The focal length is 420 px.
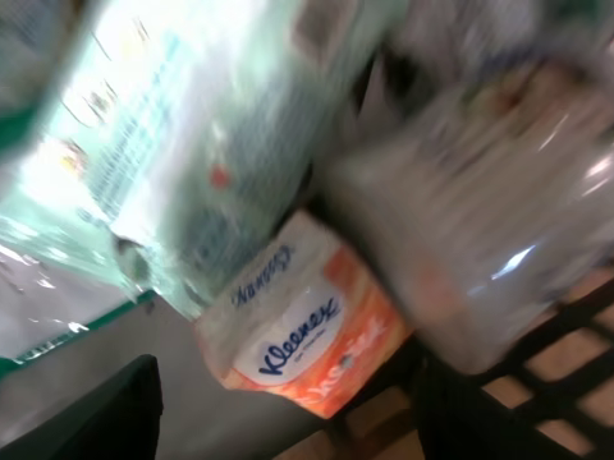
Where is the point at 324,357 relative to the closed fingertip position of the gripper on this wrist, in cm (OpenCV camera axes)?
(1.1, 0.6, 3.4)

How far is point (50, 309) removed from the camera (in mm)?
145

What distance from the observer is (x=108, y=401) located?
68mm

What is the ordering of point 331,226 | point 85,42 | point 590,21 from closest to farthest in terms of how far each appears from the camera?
point 85,42 < point 331,226 < point 590,21

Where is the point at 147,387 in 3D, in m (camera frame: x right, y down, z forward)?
(-0.034, 0.033, 0.086)

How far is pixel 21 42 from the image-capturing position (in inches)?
4.74

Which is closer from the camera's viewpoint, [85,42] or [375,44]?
[85,42]

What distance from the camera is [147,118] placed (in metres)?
0.121

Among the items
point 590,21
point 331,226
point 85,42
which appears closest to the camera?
point 85,42

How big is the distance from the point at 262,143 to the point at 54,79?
6.7 centimetres

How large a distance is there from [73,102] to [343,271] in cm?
9.3

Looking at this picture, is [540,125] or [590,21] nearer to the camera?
[540,125]

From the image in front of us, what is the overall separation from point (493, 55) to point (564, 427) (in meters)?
0.139

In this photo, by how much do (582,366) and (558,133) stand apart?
0.273ft

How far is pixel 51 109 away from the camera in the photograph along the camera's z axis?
0.379 ft

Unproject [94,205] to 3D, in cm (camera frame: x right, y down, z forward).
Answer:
(-6.4, -0.7, 12.1)

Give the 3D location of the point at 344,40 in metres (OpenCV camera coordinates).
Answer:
(0.012, -0.063, 0.139)

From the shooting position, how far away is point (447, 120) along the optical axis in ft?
0.445

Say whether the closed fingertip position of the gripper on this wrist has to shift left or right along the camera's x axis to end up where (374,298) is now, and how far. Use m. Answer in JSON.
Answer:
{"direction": "right", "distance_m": 0.027}

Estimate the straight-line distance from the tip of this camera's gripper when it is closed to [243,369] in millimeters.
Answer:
32

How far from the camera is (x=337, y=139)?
15.6 centimetres

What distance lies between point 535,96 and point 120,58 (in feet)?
0.406

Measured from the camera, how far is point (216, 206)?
13.4cm

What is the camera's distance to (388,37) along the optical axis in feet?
0.508

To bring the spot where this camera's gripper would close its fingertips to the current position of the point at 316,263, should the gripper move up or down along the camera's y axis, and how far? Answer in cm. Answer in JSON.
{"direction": "up", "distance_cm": 2.3}

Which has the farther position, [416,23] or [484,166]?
[416,23]

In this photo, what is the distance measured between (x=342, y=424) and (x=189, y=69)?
5.71 inches
